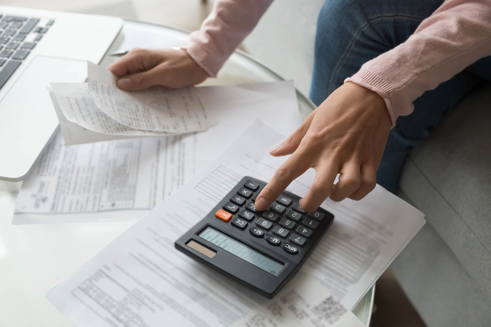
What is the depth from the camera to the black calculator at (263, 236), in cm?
37.5
